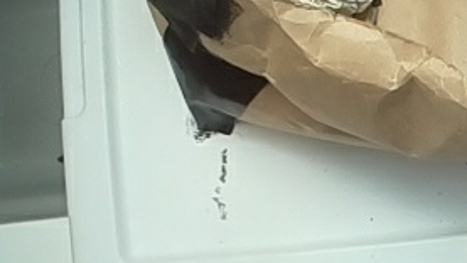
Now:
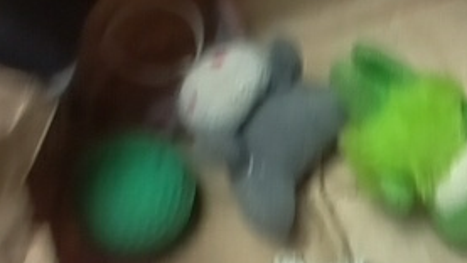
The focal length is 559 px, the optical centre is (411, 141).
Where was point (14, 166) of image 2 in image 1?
out of view
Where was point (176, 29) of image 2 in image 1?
out of view
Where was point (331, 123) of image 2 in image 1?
out of view
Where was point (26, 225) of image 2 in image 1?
out of view
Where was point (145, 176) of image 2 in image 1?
out of view
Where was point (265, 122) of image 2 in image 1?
out of view
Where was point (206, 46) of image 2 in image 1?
out of view
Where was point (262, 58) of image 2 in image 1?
out of view
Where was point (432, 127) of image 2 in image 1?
out of view
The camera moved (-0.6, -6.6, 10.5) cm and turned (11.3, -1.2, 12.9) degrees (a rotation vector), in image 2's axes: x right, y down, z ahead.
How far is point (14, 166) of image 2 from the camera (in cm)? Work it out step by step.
Same point in image 1: out of view, so can't triangulate
Depth ≈ 13.4 cm
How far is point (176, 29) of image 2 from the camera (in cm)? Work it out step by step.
Same point in image 1: out of view, so can't triangulate
Depth ≈ 20.7 cm
